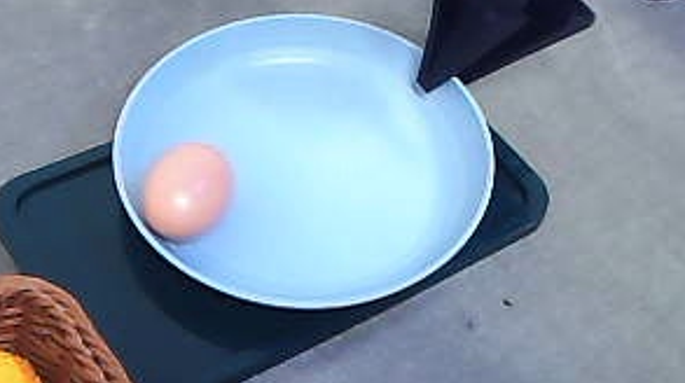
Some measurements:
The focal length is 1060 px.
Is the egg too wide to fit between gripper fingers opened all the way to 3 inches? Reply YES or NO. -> NO.
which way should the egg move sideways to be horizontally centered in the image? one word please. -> Right.
